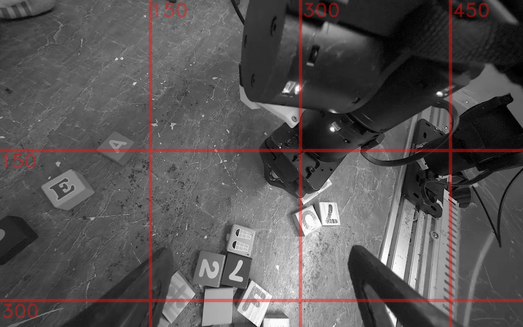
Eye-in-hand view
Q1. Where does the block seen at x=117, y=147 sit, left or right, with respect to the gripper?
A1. left

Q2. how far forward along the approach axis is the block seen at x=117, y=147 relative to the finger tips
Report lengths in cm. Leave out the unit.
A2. 14.4

